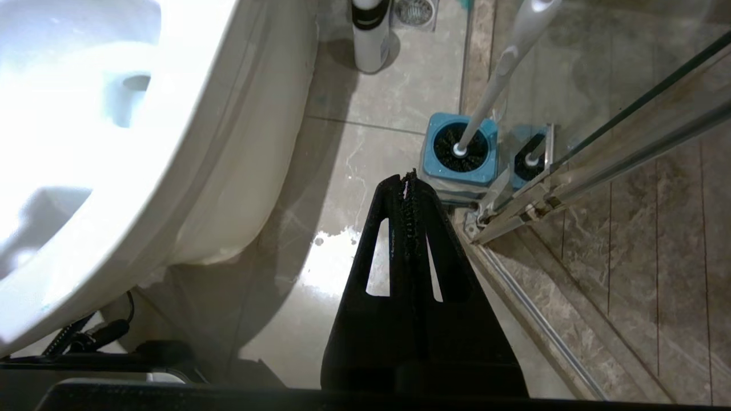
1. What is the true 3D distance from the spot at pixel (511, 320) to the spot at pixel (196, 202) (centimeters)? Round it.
54 centimeters
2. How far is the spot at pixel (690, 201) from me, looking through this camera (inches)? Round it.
27 inches
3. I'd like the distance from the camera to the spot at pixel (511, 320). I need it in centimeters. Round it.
63 centimeters
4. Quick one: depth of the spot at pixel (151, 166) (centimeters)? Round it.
27 centimeters
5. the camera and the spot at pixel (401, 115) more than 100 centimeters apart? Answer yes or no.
no
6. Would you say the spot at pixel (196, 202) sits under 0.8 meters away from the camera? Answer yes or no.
yes
